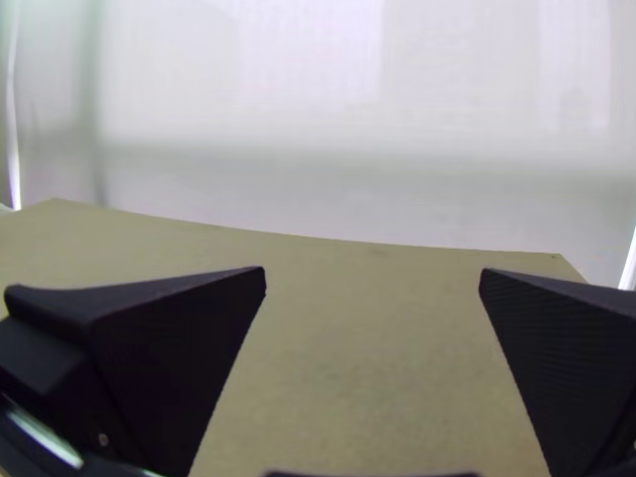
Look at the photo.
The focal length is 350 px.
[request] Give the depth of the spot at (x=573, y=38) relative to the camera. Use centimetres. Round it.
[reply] 43
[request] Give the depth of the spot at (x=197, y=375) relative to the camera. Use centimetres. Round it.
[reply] 8
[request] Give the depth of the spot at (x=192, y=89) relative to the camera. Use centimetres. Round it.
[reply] 65
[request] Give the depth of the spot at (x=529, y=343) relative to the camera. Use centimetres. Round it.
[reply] 7
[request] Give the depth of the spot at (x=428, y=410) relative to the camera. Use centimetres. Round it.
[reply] 23
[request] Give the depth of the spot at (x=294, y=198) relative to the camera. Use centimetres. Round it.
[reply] 67
